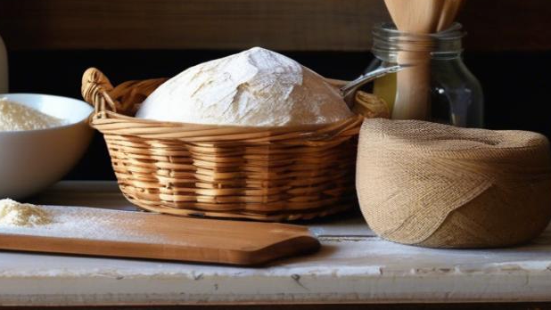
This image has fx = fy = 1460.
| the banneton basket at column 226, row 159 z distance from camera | 1.2m |
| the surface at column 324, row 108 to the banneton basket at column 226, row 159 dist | 0.1m |
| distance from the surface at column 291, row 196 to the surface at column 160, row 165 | 0.1m |
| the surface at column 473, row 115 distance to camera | 1.4m |
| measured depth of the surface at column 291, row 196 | 1.2m |
